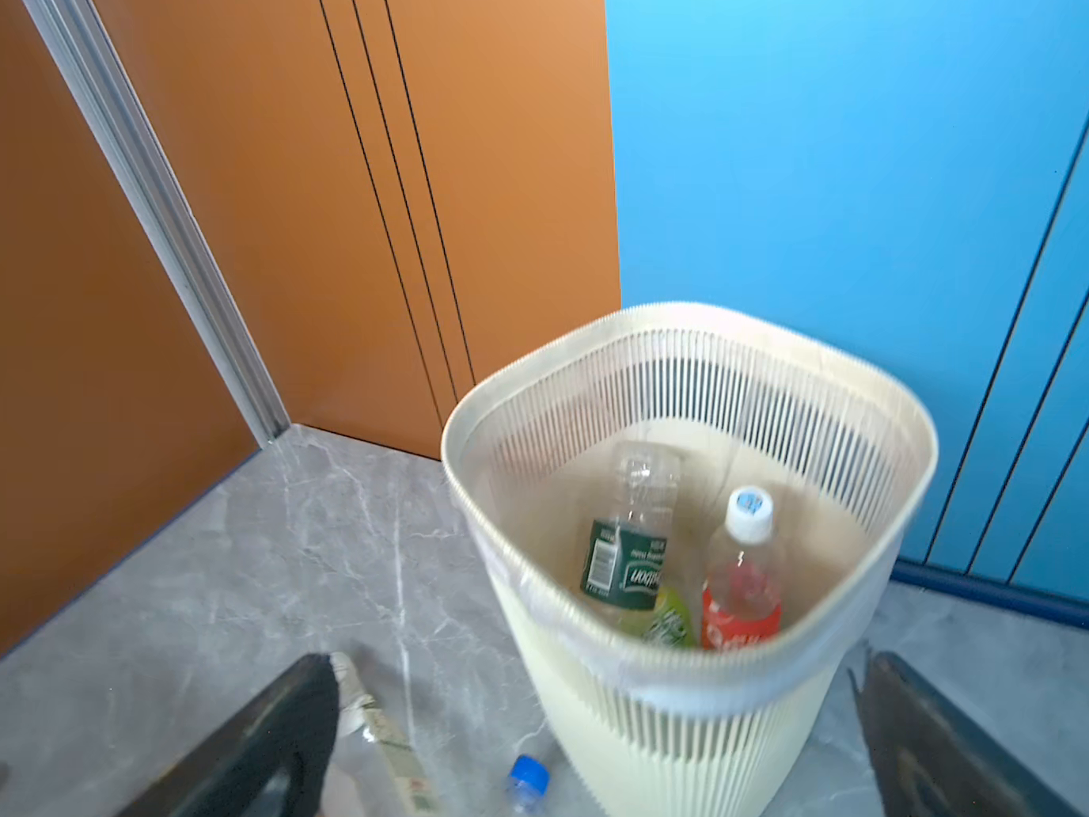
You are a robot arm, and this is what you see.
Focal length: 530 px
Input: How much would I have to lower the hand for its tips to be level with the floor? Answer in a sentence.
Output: The tips are 0.404 m up.
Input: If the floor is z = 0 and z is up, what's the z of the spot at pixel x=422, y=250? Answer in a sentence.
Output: Its height is 0.293 m.
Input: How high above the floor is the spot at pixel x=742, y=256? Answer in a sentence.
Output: It's 0.312 m up.
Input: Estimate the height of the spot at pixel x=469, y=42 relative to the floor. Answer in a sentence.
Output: It's 0.475 m up.
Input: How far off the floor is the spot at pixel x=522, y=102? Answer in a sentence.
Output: Its height is 0.431 m.
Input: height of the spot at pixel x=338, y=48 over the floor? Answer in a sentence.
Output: It's 0.478 m up.
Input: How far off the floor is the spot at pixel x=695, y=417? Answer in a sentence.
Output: It's 0.203 m up.
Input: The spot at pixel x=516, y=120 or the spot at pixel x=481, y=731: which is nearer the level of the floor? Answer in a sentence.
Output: It's the spot at pixel x=481, y=731.
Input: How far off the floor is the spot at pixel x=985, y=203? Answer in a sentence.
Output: It's 0.362 m up.
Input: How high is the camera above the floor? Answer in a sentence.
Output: The camera is at 0.498 m.
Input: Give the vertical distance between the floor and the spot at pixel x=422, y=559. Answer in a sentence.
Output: It's 0.000 m up.
